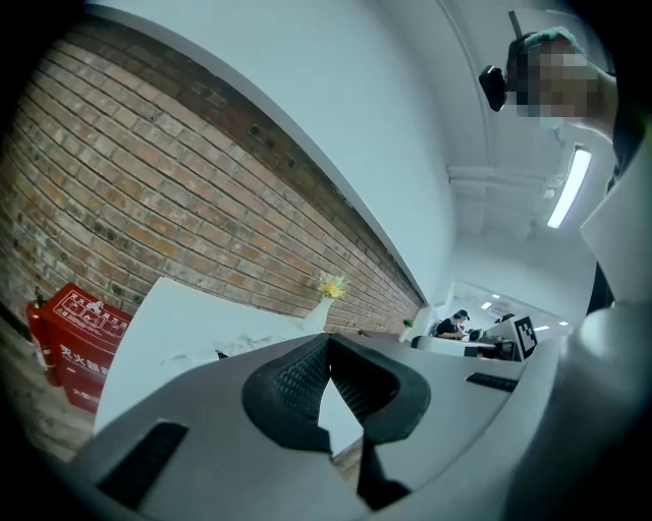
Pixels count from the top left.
Give me the depth of the umbrella located at 203,356. Measure in cm.
Answer:
25.3 cm
How far away does the spot at pixel 336,197 sit from the point where this was shot (cm)?
Answer:
75.4 cm
Could you estimate how far the spot at pixel 396,160 is from the camera (cm)?
Answer:
76.5 cm
What is the depth value of the spot at pixel 386,270 (cm)?
Answer:
124.6 cm
Let me know the depth of the spot at pixel 406,234. Measure in cm.
Answer:
104.0 cm
